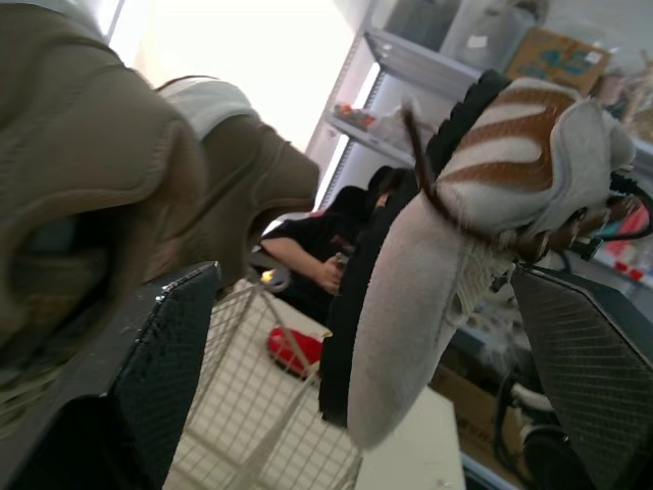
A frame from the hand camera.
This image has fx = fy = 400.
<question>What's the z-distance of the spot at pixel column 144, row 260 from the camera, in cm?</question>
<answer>16.3</answer>
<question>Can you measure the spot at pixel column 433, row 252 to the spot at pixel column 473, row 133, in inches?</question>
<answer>2.0</answer>
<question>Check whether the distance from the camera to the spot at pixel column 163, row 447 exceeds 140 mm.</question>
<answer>no</answer>
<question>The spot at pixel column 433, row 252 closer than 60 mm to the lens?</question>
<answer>no</answer>
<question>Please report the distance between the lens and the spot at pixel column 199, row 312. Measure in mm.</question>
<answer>89</answer>
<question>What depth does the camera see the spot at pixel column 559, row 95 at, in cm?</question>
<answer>13.2</answer>
